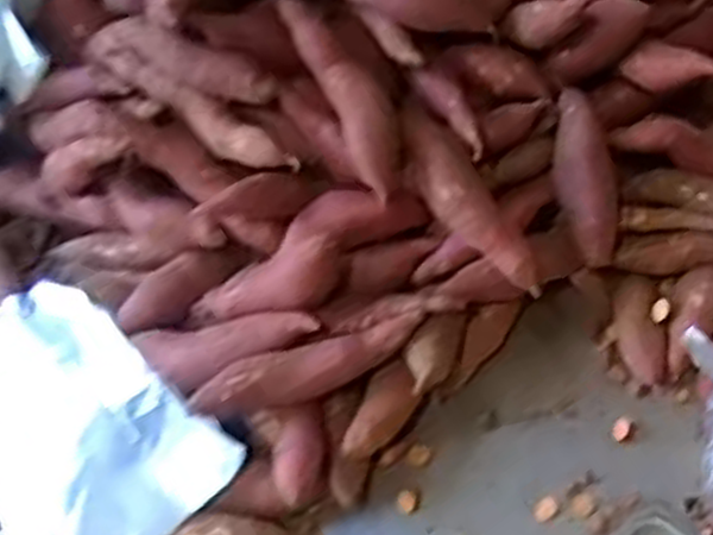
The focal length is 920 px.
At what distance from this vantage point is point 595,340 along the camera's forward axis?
708 millimetres

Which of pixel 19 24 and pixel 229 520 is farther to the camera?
pixel 19 24

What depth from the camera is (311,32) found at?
2.309ft

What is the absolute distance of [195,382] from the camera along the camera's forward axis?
0.71 m

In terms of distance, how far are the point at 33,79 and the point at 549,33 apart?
0.41 metres

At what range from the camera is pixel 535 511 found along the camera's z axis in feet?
2.14

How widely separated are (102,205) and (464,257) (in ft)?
1.01

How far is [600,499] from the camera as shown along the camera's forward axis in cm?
64.4

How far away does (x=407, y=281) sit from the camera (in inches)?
28.20

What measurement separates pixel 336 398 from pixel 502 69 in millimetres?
277

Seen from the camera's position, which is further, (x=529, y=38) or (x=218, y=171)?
(x=218, y=171)

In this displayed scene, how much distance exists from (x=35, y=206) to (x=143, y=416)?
227 mm

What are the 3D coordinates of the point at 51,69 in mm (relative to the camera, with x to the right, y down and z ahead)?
(-231, -159, 802)

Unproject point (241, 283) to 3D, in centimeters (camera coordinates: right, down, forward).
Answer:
(-7.7, 1.1, 71.7)

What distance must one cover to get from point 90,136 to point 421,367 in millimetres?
309

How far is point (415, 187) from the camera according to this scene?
70.0 cm

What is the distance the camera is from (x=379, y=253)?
71.5 centimetres

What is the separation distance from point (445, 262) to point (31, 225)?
394 millimetres

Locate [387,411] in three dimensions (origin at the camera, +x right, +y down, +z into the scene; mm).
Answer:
(27, 102, 670)

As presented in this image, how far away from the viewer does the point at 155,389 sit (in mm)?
700
